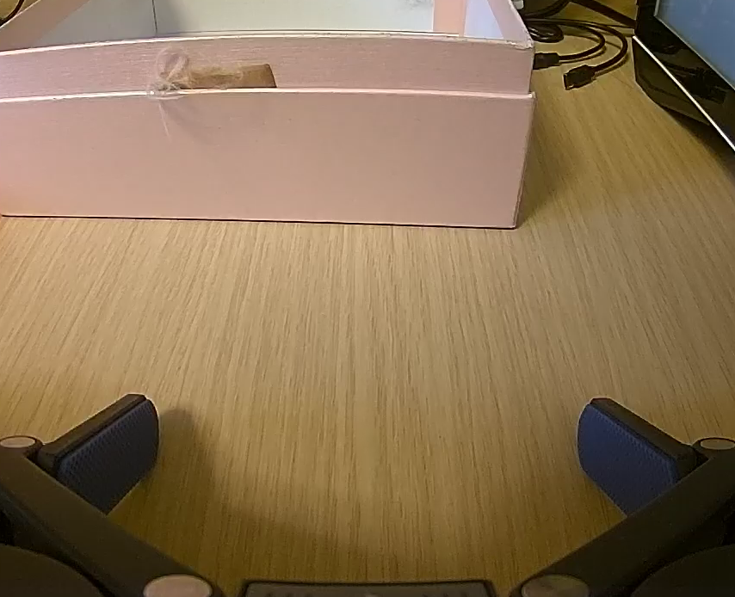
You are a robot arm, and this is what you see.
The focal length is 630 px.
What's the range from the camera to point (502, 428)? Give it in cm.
roughly 15.8 centimeters
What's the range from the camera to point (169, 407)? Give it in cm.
roughly 16.2 centimeters
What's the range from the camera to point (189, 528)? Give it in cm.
roughly 13.6 centimeters
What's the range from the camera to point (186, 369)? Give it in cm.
roughly 17.1 centimeters
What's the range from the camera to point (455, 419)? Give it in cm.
roughly 16.1 centimeters
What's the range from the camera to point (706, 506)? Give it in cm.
roughly 7.1 centimeters
